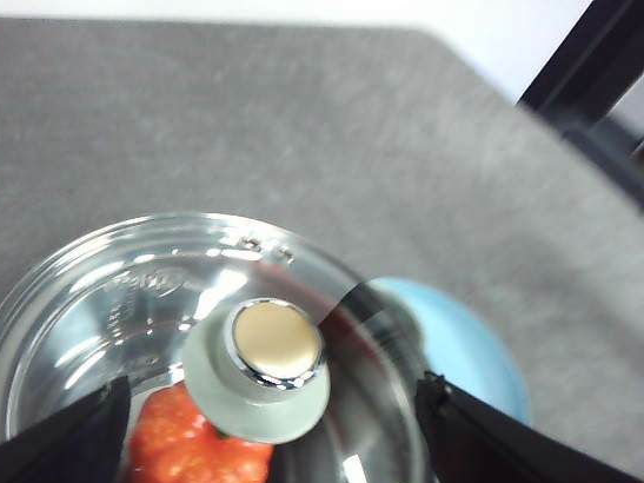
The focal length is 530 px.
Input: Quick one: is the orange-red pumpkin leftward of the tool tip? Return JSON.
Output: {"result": true}
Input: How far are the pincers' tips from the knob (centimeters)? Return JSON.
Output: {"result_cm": 8}
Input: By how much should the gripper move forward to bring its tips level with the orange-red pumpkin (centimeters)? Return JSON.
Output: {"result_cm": 11}
